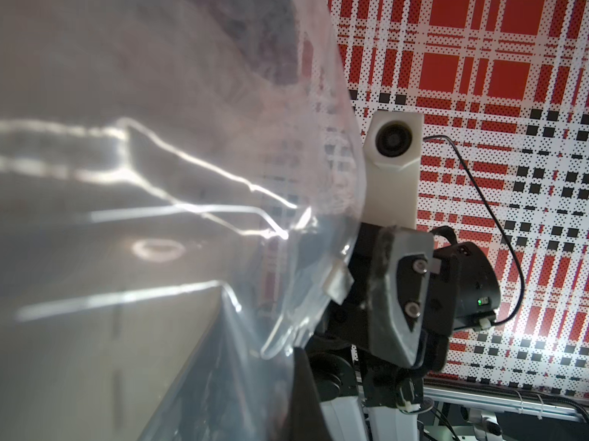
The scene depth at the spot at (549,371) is sixty-five centimetres.
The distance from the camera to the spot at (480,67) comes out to fifty-three centimetres.
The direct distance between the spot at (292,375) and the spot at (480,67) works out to sixty-eight centimetres.
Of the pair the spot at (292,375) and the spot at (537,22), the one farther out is the spot at (537,22).
